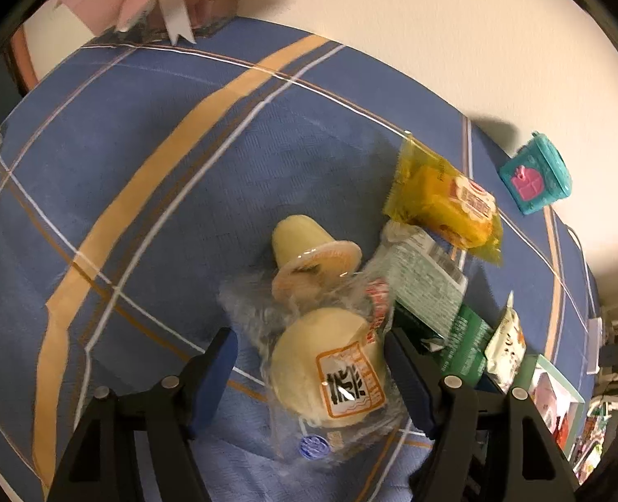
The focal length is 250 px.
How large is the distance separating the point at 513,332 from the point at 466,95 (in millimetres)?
299

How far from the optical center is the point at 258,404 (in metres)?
0.11

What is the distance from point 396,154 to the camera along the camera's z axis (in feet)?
0.63

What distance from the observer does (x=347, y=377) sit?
8.5 cm

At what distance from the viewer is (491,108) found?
23.8 cm

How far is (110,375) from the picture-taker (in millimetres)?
95

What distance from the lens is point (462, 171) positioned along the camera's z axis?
0.694 feet

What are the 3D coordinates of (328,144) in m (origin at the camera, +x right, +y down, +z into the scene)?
(0.014, -0.080, 0.177)

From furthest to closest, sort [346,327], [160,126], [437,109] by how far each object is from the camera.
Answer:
[437,109], [160,126], [346,327]

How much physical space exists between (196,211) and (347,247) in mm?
92

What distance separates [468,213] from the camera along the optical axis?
13.5 cm

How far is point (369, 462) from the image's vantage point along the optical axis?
11.2 centimetres

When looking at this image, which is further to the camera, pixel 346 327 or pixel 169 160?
pixel 169 160

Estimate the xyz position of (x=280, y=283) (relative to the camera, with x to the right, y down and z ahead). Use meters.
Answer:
(-0.012, 0.014, 0.104)

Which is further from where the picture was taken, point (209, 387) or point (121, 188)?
point (121, 188)

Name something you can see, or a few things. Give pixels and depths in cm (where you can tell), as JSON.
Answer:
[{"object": "pale jelly cup", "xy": [306, 252], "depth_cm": 10.5}, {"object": "clear wrapper", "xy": [331, 375]}]

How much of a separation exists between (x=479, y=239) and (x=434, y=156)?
0.215ft

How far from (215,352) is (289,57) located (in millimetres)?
278
